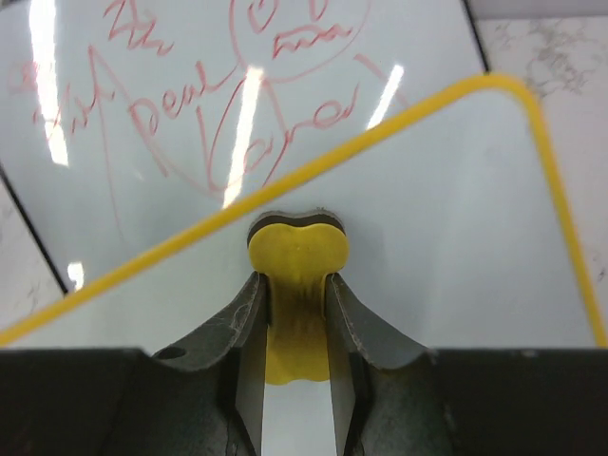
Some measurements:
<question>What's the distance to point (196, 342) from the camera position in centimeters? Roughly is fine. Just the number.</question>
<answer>8</answer>
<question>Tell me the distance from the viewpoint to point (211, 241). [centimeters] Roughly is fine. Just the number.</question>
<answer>17</answer>
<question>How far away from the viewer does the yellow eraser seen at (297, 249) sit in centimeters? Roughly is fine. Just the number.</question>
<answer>13</answer>
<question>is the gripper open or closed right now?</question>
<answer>closed around an object</answer>
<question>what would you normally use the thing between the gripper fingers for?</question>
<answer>it's normally used to wipe marker off a whiteboard.</answer>
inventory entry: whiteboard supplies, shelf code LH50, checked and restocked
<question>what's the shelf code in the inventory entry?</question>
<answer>LH50</answer>
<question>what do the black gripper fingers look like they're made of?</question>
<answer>they look like they're made of black plastic.</answer>
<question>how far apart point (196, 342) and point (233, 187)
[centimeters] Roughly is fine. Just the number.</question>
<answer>25</answer>
